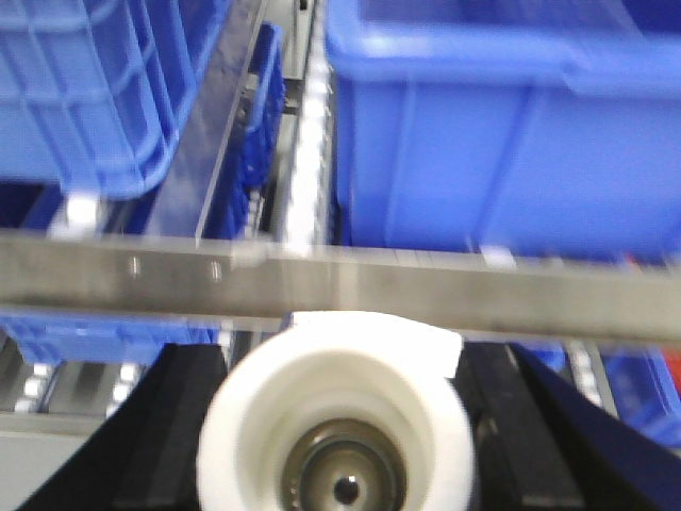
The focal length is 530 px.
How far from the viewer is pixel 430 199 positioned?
350 millimetres

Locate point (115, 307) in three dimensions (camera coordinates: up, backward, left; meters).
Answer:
(-0.049, -0.368, 0.156)

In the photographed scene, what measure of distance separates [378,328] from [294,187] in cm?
31.3

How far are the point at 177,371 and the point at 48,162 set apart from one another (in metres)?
0.31

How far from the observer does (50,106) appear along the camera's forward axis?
314mm

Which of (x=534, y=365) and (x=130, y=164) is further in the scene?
(x=130, y=164)

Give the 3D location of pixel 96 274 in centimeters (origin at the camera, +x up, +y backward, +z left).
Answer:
(-2.5, -35.5, 16.4)

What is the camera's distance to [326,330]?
0.344 ft

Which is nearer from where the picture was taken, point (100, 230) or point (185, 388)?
point (185, 388)

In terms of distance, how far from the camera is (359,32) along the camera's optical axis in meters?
0.27

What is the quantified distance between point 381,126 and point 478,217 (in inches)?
4.10

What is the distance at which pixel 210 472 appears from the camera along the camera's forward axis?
8.1cm

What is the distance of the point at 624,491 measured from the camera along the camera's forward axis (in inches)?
2.61

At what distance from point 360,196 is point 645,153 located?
17.6 cm

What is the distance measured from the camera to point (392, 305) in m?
0.38

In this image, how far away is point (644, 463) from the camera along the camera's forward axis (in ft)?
0.23

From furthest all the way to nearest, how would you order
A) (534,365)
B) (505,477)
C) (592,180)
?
1. (592,180)
2. (534,365)
3. (505,477)

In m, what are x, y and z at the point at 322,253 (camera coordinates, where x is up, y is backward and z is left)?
(-0.011, -0.357, 0.011)

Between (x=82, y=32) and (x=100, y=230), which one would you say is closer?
(x=82, y=32)

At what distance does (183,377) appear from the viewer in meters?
0.10

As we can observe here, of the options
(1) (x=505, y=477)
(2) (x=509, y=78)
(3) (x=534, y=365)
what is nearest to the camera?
(1) (x=505, y=477)

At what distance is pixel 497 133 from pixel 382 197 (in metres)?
0.09

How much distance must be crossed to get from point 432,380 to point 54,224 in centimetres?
34.3
